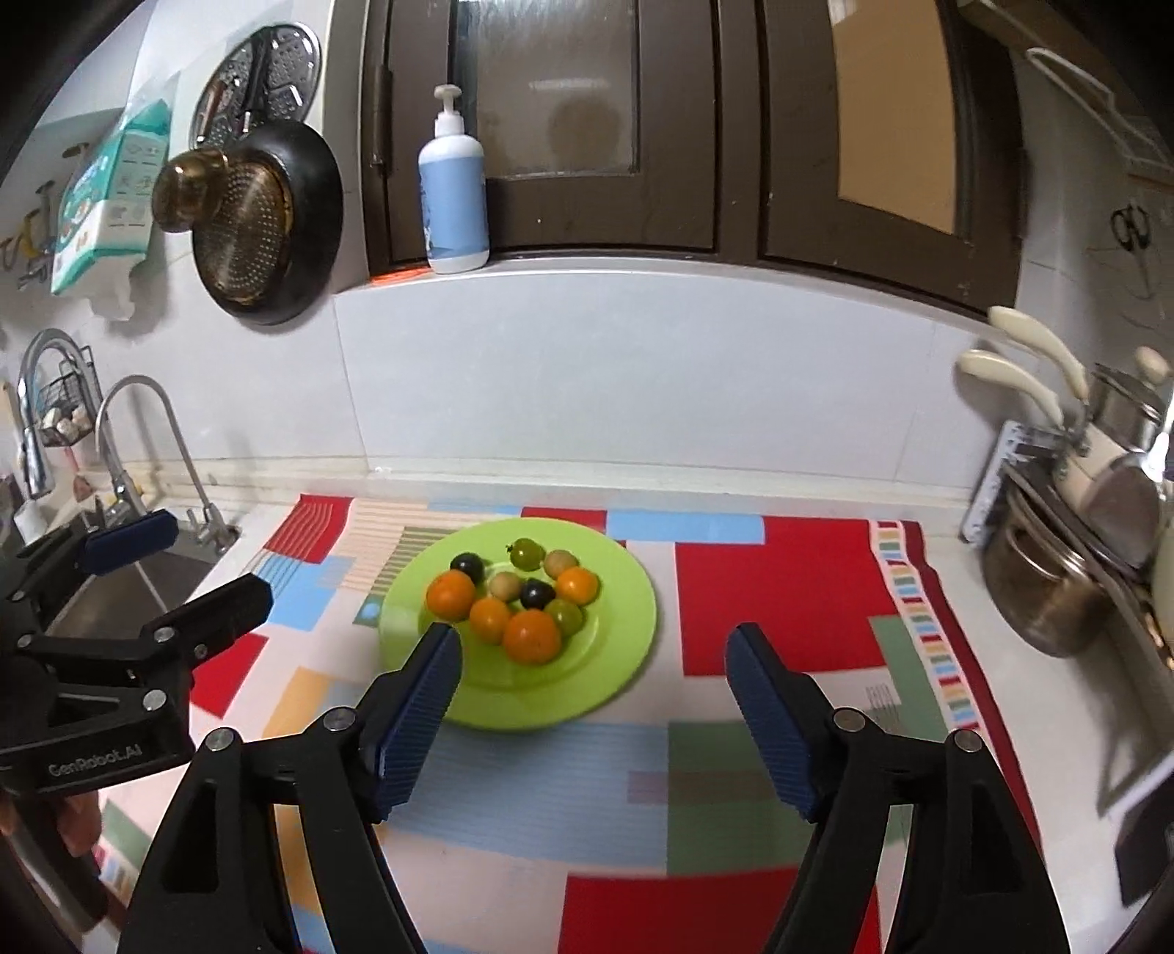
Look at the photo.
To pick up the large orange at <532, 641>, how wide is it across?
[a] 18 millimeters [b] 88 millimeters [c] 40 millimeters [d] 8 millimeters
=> [c]
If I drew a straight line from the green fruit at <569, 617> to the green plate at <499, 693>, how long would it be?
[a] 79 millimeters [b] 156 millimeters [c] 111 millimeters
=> [a]
